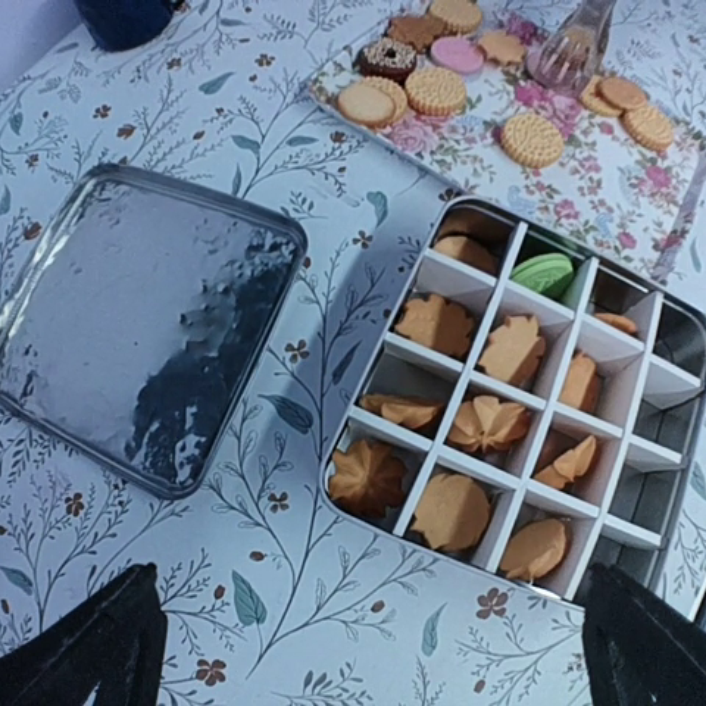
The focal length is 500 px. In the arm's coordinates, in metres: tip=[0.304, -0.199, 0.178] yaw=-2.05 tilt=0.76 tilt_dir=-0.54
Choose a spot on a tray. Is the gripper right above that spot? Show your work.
Tray: pixel (630, 493)
Spot straight below the gripper: (357, 538)
Error right in the image ≈ 0.167 m
Error up in the image ≈ 0.018 m
Image right, in the arm's axes = (cos(yaw), sin(yaw)) = (cos(-2.05), sin(-2.05)) = (-0.461, -0.887)
Image up, in the arm's axes = (-sin(yaw), cos(yaw)) = (0.887, -0.461)
Move = error right · image right + error up · image up = 0.167 · (-0.461, -0.887) + 0.018 · (0.887, -0.461) = (-0.061, -0.156) m
Goal = tip + move = (0.304, -0.199) + (-0.061, -0.156) = (0.243, -0.355) m
Distance to move = √((-0.061)² + (-0.156)²) = 0.168 m
Lined up (within 0.02 m)? 0.168 ≥ 0.02, so no
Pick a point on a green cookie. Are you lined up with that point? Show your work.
Green cookie: pixel (547, 275)
Spot straight below the gripper: (357, 538)
Error right in the image ≈ 0.104 m
Error up in the image ≈ 0.140 m
Image right, in the arm's axes = (cos(yaw), sin(yaw)) = (cos(-2.05), sin(-2.05)) = (-0.461, -0.887)
Image up, in the arm's axes = (-sin(yaw), cos(yaw)) = (0.887, -0.461)
Move = error right · image right + error up · image up = 0.104 · (-0.461, -0.887) + 0.140 · (0.887, -0.461) = (0.076, -0.157) m
Goal = tip + move = (0.304, -0.199) + (0.076, -0.157) = (0.380, -0.356) m
Distance to move = √(0.076² + (-0.157)²) = 0.174 m
Lined up (within 0.02 m)? 0.174 ≥ 0.02, so no
